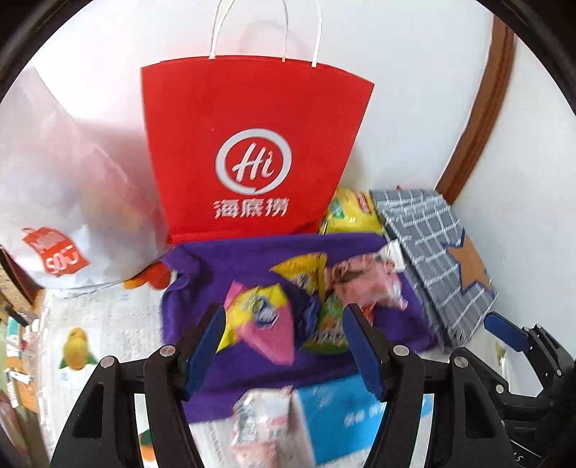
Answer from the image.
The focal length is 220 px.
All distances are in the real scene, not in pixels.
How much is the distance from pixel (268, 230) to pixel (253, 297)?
11.5 cm.
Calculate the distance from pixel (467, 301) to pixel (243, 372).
42.8 cm.
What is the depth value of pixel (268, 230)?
31.5 cm.
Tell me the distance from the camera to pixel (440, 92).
29.7 cm.
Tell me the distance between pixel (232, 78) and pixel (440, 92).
46.1 cm.
